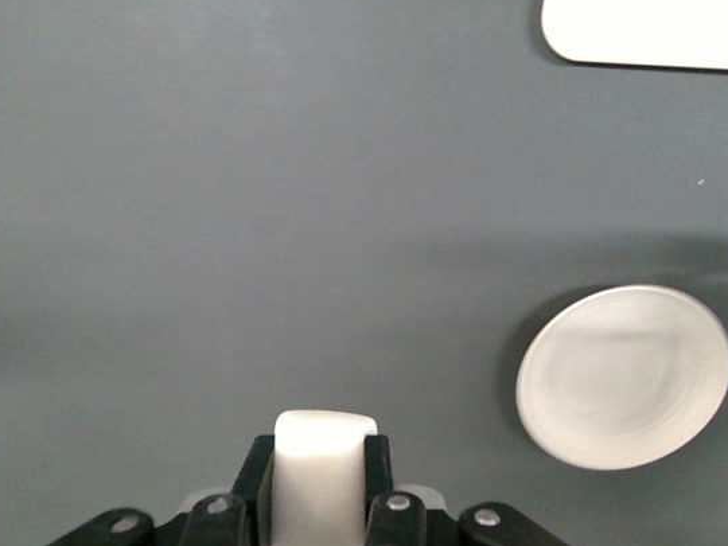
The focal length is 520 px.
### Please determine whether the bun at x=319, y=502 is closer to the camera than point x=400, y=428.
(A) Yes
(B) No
A

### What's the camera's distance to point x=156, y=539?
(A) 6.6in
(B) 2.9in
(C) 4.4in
C

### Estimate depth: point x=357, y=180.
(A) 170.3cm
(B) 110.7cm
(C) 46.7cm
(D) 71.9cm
C

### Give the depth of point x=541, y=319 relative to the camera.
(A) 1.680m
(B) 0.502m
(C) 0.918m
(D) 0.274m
B

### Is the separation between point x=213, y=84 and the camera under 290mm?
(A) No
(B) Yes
A

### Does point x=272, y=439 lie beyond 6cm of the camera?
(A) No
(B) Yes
B

